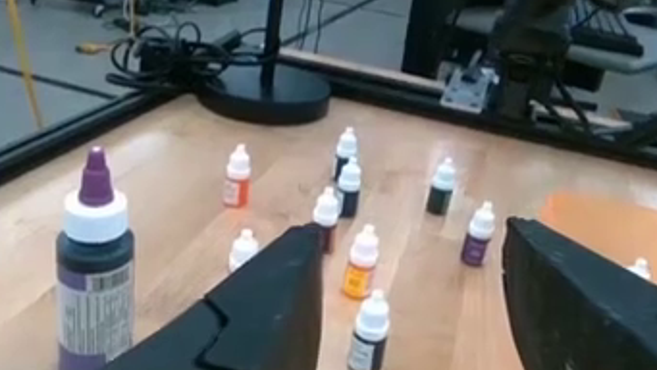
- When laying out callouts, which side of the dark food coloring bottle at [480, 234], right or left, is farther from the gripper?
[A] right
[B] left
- A
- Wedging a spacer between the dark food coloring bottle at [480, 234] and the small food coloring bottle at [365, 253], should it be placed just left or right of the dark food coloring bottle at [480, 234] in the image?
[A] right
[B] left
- B
